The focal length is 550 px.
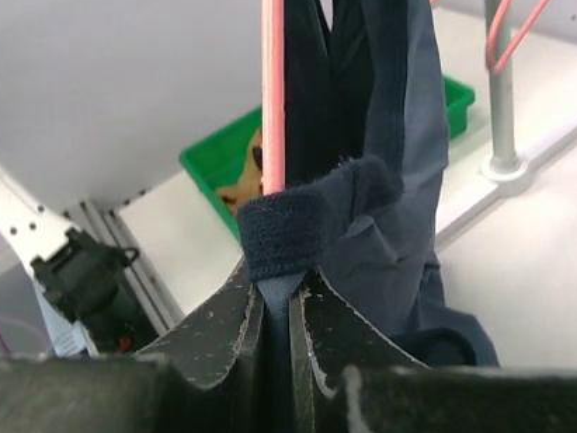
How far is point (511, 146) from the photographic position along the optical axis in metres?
0.63

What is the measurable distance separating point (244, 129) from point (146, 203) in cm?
19.7

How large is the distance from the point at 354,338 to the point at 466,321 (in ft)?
1.60

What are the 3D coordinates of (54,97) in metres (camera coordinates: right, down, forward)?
(-0.353, -0.180, 0.817)

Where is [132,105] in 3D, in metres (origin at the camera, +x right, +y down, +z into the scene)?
(-0.253, -0.181, 0.886)

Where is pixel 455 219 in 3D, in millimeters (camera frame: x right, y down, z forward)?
(194, 3, 637)

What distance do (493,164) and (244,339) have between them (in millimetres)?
630

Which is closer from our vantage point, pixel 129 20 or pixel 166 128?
pixel 129 20

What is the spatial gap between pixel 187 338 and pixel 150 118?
0.88 metres

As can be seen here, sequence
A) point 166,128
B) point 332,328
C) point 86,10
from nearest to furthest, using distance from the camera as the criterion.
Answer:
point 332,328 → point 86,10 → point 166,128

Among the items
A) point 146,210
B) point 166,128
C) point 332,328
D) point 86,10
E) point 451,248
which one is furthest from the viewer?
point 166,128

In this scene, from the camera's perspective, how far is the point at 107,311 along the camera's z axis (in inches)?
25.21

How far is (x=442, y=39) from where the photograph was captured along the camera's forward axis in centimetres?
94.3

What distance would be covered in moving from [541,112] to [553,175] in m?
0.13

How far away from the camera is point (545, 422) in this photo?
3.3 cm

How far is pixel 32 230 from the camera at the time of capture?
0.58 m

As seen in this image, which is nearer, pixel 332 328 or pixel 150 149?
pixel 332 328

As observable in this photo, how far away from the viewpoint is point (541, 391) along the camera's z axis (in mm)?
34

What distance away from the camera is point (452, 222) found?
0.64m

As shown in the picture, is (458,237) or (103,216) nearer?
(458,237)

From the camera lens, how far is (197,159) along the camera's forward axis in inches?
32.68

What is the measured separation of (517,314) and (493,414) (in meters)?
0.57

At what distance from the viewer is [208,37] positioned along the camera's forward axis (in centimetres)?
89.4
